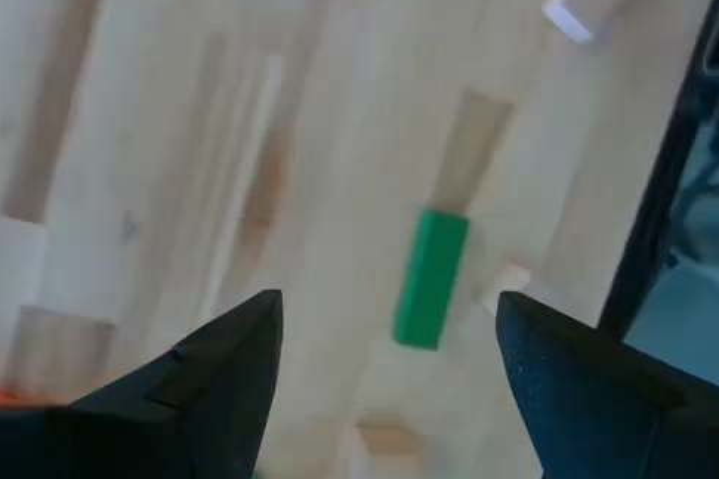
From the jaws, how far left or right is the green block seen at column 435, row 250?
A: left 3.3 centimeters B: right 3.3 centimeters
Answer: B
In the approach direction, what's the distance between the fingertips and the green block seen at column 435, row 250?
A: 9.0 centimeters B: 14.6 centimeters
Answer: B
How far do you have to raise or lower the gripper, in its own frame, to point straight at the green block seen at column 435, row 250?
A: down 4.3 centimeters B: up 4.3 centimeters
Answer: A
